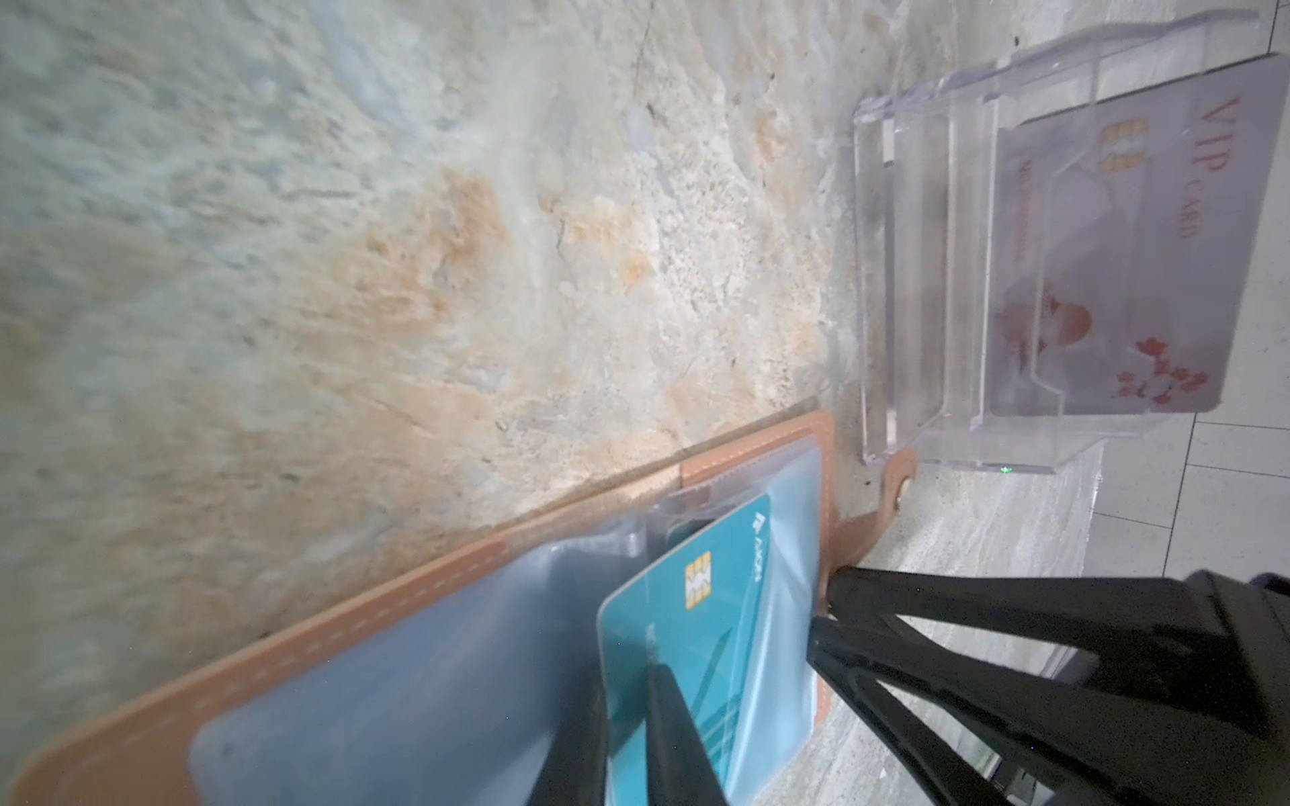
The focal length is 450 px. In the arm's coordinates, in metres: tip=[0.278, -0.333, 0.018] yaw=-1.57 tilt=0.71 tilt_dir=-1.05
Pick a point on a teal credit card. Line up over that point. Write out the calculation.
Teal credit card: at (678, 619)
Spot straight below the gripper: (625, 678)
Error right in the image: about 0.015 m
Error up in the image: about 0.007 m
Image right, in the arm's axes = (cos(yaw), sin(yaw)) = (cos(-1.57), sin(-1.57)) = (0.001, -1.000)
Image up, in the arm's axes = (-sin(yaw), cos(yaw)) = (1.000, 0.001)
Move = error right * image right + error up * image up = 0.015 * (0.001, -1.000) + 0.007 * (1.000, 0.001) = (0.007, -0.015) m
Target = tip + move = (0.278, -0.333) + (0.007, -0.015) = (0.285, -0.348) m
Distance to move = sqrt(0.007^2 + (-0.015)^2) = 0.017 m
Lined up already (within 0.02 m)? 0.017 < 0.02, so yes
